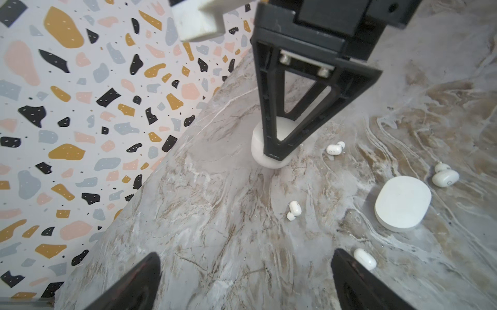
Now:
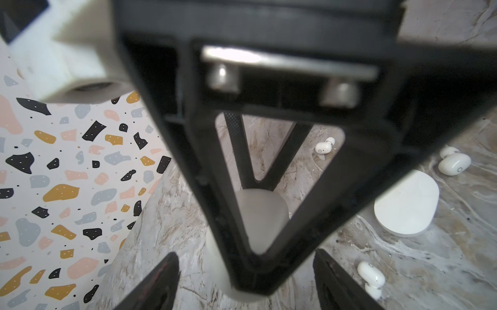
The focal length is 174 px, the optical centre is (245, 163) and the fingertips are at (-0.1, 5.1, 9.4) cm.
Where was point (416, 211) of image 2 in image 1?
[409, 211]
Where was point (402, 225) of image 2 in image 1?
[397, 220]
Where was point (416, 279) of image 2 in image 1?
[401, 266]
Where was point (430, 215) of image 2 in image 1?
[420, 215]
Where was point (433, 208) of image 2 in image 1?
[424, 210]
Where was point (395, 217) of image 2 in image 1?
[392, 212]
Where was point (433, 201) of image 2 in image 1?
[425, 204]
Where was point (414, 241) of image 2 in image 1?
[404, 237]
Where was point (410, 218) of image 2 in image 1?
[404, 215]
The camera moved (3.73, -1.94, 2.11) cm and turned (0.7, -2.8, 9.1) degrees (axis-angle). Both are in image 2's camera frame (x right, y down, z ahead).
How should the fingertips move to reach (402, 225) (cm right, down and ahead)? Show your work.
In image 1: (397, 220)
Lens distortion: small
Corrected for the turn = (397, 220) rotated by (-0.7, 2.8, -9.1) degrees = (421, 198)
Parallax in y = 198 - 225 = -27 px
Pixels from centre = 198 - 163 = 35 px
Depth = (focal length × move down - pixels from centre × move ahead) / parallax = (174 × (-1.94) - 35 × 2.11) / (-27) = (-337.56 - 73.85) / (-27) = -411.41 / (-27) = 15.2 cm
Right of the camera ≈ 13.8 cm
Down from the camera ≈ 5.1 cm
From the fingertips = (right, down, depth) - fingertips = (13.8, 5.1, 15.2) - (-0.1, 5.1, 9.4) = (13.9, 0.0, 5.8) cm
Between the fingers? no
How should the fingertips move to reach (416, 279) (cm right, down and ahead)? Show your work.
In image 1: (401, 266)
Lens distortion: small
Corrected for the turn = (401, 266) rotated by (-0.7, 2.8, -9.1) degrees = (434, 246)
Parallax in y = 246 - 279 = -33 px
Pixels from centre = 246 - 163 = 83 px
Depth = (focal length × move down - pixels from centre × move ahead) / parallax = (174 × (-1.94) - 83 × 2.11) / (-33) = (-337.56 - 175.13) / (-33) = -512.69 / (-33) = 15.5 cm
Right of the camera ≈ 15.4 cm
Down from the camera ≈ 9.7 cm
From the fingertips = (right, down, depth) - fingertips = (15.4, 9.7, 15.5) - (-0.1, 5.1, 9.4) = (15.5, 4.6, 6.1) cm
Between the fingers? no
